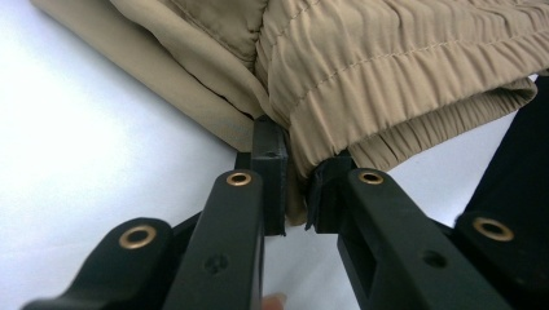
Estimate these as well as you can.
Can you measure the gathered elastic waistband at pixel <400, 78> to the surface at <200, 92>? Use a full sentence.
=> The direct distance between the gathered elastic waistband at pixel <400, 78> and the surface at <200, 92> works out to 8.1 centimeters.
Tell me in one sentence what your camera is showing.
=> A black two-fingered gripper is pinching a piece of tan clothing with a gathered edge, above a pale white surface.
Report the depth value at the surface at <395, 30>. Use a full sentence.
=> The surface at <395, 30> appears at a camera distance of 9.0 centimeters.
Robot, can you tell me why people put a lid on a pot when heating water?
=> A lid keeps heat and steam in, so the water boils faster.
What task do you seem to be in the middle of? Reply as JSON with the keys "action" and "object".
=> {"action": "gripping or handling", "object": "tan fabric garment"}
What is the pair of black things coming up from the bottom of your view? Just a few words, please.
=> My gripper's fingers
